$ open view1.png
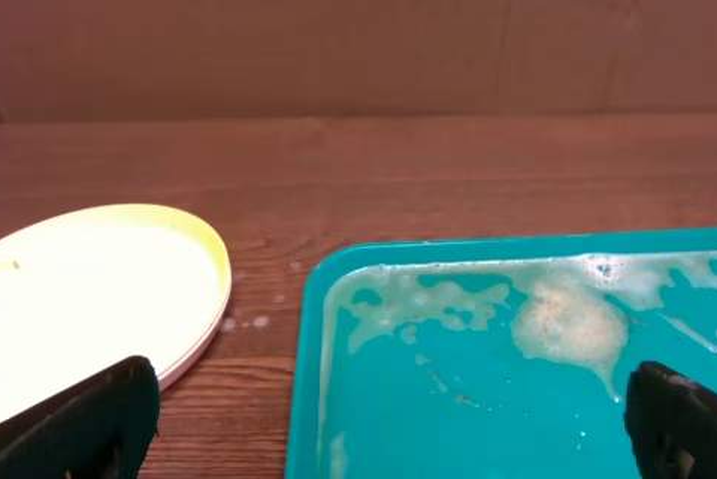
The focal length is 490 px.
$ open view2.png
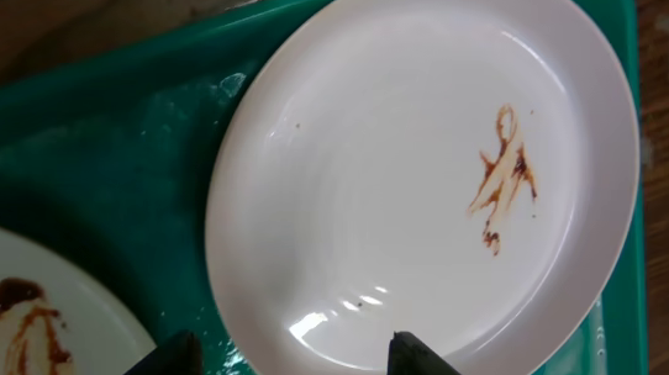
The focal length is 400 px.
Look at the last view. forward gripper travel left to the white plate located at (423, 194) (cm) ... 9
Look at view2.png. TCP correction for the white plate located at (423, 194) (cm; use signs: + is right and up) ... [+6, +0]
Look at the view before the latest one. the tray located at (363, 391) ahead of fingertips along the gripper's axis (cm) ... 13
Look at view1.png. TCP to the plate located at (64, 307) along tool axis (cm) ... 19
